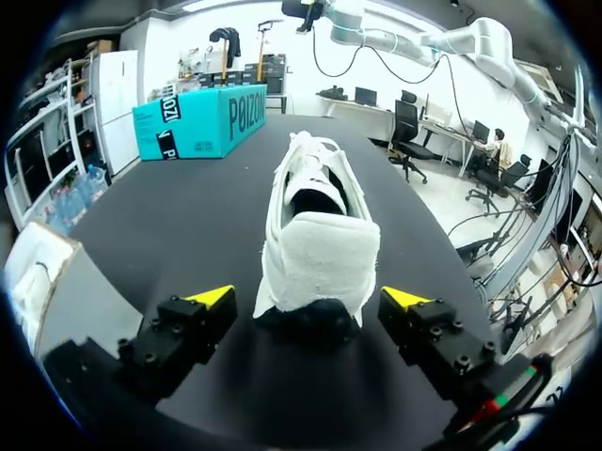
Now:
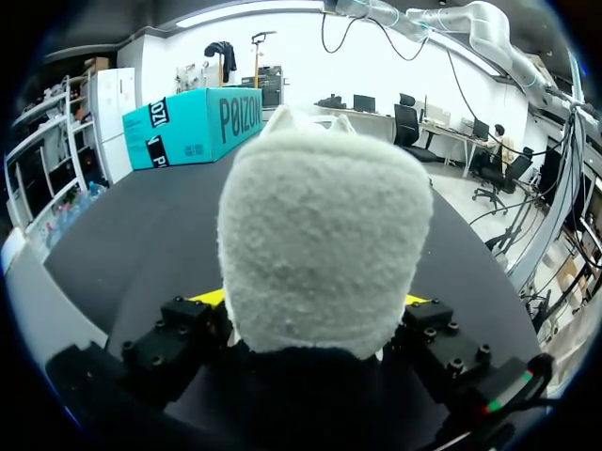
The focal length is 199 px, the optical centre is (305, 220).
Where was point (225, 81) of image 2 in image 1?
[228, 66]
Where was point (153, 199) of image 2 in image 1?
[169, 193]
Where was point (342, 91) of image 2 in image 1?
[345, 83]
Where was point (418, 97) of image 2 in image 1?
[419, 95]
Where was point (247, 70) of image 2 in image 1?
[251, 57]
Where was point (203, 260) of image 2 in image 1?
[224, 251]
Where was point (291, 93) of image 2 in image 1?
[293, 81]
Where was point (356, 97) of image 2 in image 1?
[357, 89]
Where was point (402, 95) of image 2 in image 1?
[404, 91]
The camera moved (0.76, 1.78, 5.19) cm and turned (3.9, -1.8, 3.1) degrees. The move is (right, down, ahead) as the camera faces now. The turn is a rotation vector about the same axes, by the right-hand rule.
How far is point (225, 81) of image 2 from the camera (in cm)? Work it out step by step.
In image 1: (228, 66)
Lens distortion: too large to triangulate
Depth by eye ≈ 201.7 cm
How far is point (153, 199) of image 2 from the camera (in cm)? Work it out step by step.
In image 1: (169, 193)
Lens distortion: too large to triangulate
Depth by eye ≈ 24.0 cm
